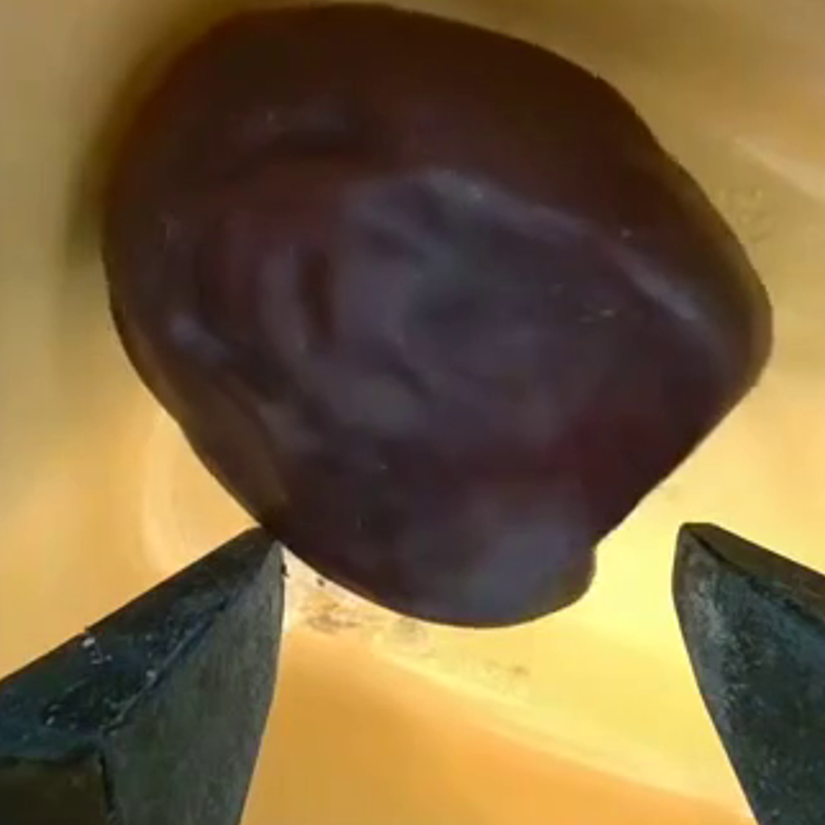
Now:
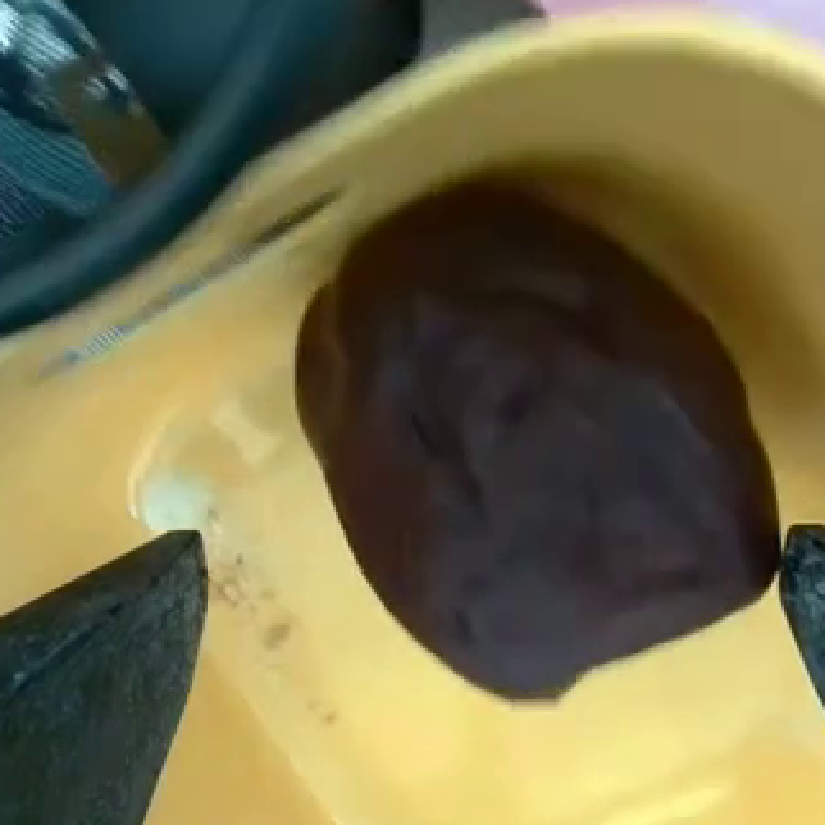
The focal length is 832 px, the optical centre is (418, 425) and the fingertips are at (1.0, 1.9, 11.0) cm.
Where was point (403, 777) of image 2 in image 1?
[630, 675]
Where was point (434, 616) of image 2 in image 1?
[370, 576]
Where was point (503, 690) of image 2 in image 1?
[503, 621]
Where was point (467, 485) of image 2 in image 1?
[307, 411]
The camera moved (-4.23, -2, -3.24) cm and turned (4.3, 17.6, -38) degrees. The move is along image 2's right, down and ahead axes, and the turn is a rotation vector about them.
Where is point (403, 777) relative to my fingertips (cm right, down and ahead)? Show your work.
Match in image 1: (630, 675)
Lens distortion: small
Corrected for the turn = (630, 675) rotated by (-4.3, -17.6, 38) degrees = (166, 738)
Shift in x = 166 − 403 = -237 px
Pixels from centre = 166 − 418 = -252 px
Depth = (focal length × move right − pixels from centre × move ahead) / shift = (832 × (-4.23) − (-252) × (-3.24)) / (-237) = (-3519.36 − 816.48) / (-237) = -4335.84 / (-237) = 18.3 cm
Right of the camera = (x − centre x) × depth / focal length = (403 − 418) × 18.3 / 832 = -0.3 cm
Down from the camera = (y − centre y) × depth / focal length = (777 − 425) × 18.3 / 832 = 7.7 cm
Offset = (right, down, depth) − fingertips = (-0.3, 7.7, 18.3) − (1.0, 1.9, 11.0) = (-1.3, 5.8, 7.3) cm
Is that point where the fingertips would close? no
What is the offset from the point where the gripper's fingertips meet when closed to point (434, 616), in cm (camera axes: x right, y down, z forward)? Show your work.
Match in image 1: (370, 576)
Lens distortion: small
Corrected for the turn = (370, 576) rotated by (-4.3, -17.6, 38) degrees = (1, 497)
Shift in x = 1 − 434 = -433 px
Pixels from centre = 1 − 418 = -417 px
Depth = (focal length × move right − pixels from centre × move ahead) / shift = (832 × (-4.23) − (-417) × (-3.24)) / (-433) = (-3519.36 − 1351.08) / (-433) = -4870.44 / (-433) = 11.2 cm
Right of the camera = (x − centre x) × depth / focal length = (434 − 418) × 11.2 / 832 = 0.2 cm
Down from the camera = (y − centre y) × depth / focal length = (616 − 425) × 11.2 / 832 = 2.6 cm
Offset = (right, down, depth) − fingertips = (0.2, 2.6, 11.2) − (1.0, 1.9, 11.0) = (-0.8, 0.7, 0.2) cm
Is that point where the fingertips would close? yes
